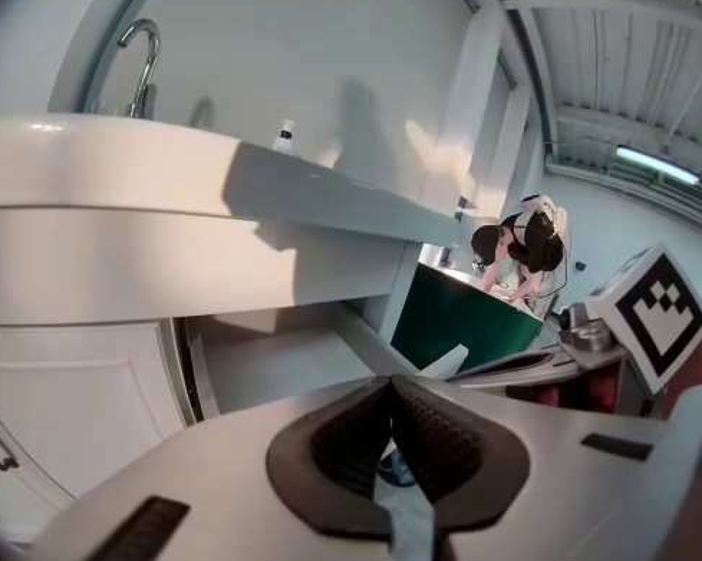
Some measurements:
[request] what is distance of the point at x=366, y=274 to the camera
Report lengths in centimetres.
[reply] 29.2
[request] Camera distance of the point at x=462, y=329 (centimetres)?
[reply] 45.6
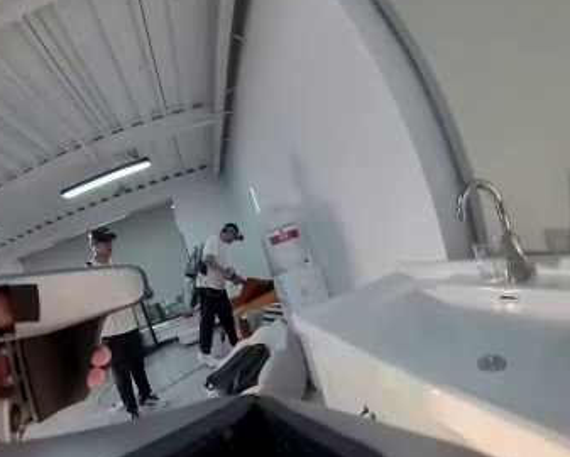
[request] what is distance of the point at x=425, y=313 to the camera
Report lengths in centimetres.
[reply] 56.8
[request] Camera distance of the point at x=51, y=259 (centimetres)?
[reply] 315.5
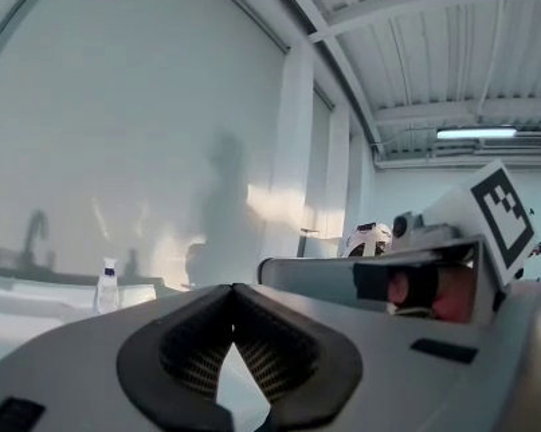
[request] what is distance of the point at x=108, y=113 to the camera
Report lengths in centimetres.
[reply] 51.3
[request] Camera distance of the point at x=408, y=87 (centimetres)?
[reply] 217.7
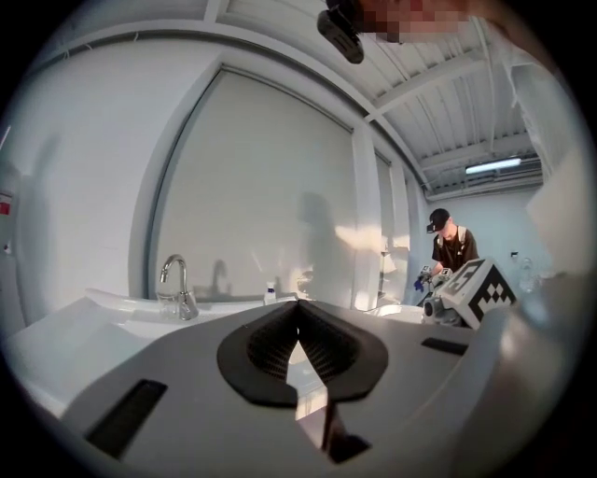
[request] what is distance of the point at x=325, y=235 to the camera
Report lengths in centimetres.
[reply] 110.9
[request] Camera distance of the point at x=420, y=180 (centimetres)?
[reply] 268.2
